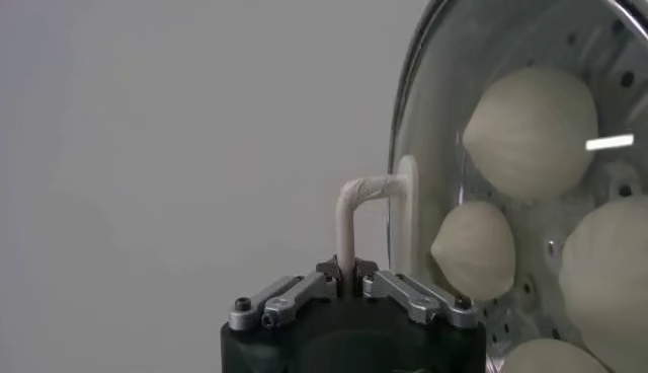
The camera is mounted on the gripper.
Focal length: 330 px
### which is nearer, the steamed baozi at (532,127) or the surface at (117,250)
The nearer one is the steamed baozi at (532,127).

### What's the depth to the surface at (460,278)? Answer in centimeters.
I'd say 25.4 cm.

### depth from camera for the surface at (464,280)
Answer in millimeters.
That's 252 mm.

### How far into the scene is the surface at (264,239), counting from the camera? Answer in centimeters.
48.5 cm.

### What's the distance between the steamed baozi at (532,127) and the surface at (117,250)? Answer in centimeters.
Around 51.4 cm.

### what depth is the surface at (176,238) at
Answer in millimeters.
About 474 mm from the camera.

